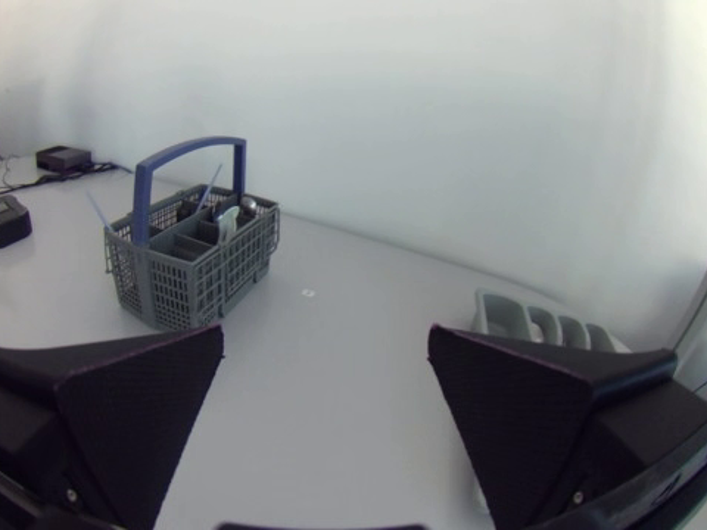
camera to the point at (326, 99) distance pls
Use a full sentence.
The distance between the lens and the point at (326, 99) is 64.3 centimetres.

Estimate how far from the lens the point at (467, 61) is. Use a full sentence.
The estimated depth of the point at (467, 61) from the camera is 54.7 centimetres.

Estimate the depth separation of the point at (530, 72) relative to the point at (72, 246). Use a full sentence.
The difference in camera distance, the point at (530, 72) minus the point at (72, 246), is 7.2 centimetres.

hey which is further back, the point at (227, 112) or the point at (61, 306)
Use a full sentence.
Of the point at (227, 112) and the point at (61, 306), the camera is farther from the point at (227, 112).

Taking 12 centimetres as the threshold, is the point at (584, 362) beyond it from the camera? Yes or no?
no

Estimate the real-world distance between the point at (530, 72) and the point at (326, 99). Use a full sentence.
A straight line from the point at (530, 72) to the point at (326, 99) would be 43.6 centimetres long.

